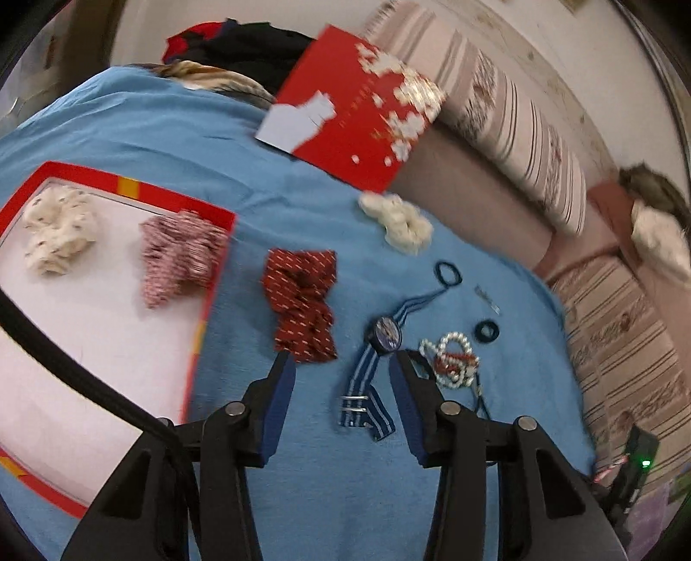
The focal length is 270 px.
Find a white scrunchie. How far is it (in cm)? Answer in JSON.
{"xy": [409, 230], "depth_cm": 37.5}
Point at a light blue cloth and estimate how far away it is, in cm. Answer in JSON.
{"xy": [339, 495], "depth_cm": 15.4}
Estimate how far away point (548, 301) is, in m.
0.598
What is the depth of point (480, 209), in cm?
53.5
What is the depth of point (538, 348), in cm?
43.5
